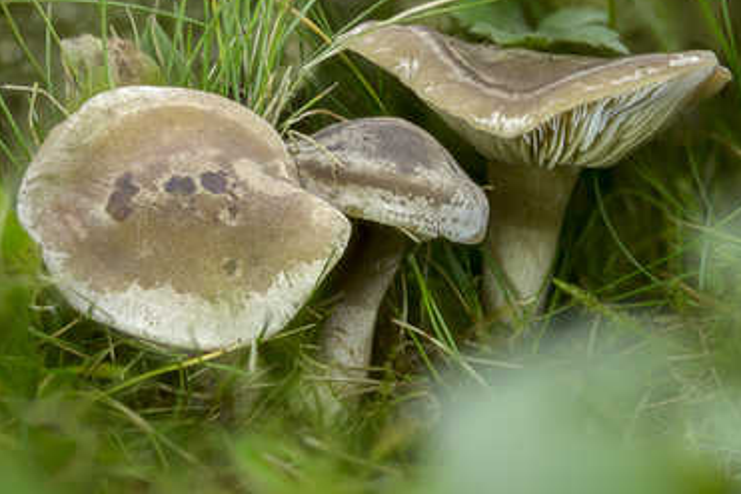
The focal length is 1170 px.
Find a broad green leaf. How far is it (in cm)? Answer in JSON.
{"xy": [546, 31], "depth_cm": 27.9}
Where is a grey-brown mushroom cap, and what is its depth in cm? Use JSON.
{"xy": [542, 95], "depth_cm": 23.7}
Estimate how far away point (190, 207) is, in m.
0.219
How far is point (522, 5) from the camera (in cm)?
28.9
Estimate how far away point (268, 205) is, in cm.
22.2
